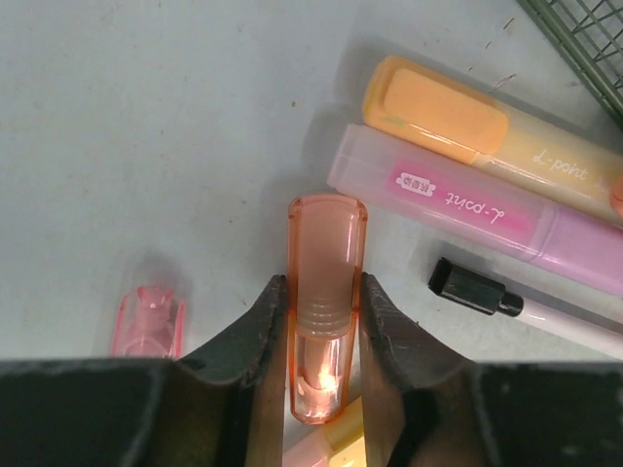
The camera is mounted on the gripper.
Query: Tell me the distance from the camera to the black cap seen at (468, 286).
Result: Around 0.145 m.
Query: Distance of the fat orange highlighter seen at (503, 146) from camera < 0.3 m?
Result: Yes.
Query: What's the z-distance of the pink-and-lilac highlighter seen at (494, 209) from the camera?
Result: 0.136 m or so.
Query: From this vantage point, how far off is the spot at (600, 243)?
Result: That's 0.139 m.
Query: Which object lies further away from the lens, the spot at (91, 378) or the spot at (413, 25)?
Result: the spot at (413, 25)
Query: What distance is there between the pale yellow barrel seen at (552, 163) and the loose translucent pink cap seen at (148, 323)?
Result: About 0.148 m apart.
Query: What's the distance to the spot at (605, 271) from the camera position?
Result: The depth is 0.142 m.
